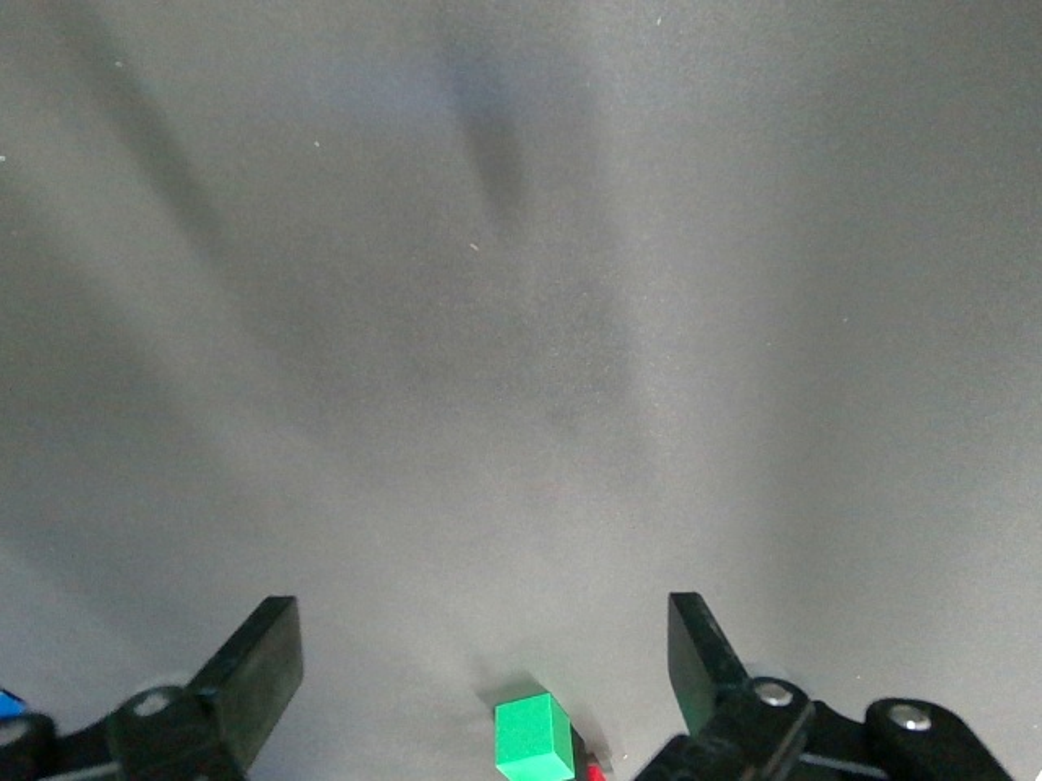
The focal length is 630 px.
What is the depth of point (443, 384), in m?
0.232
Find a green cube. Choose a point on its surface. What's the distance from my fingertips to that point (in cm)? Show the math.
Where the fingertips would meet: pixel (486, 635), depth ≈ 16.4 cm
Green cube: pixel (533, 728), depth ≈ 35.4 cm
Ahead = object depth − fingertip depth = 35.4 − 16.4 = 19.0 cm
Right of the fingertips ≈ 1.4 cm
Down from the fingertips ≈ 12.4 cm
Distance = √(ahead² + right² + down²) = √(19.0² + 1.4² + 12.4²) = 22.7 cm
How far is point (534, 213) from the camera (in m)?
0.195
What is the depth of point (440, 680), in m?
0.351
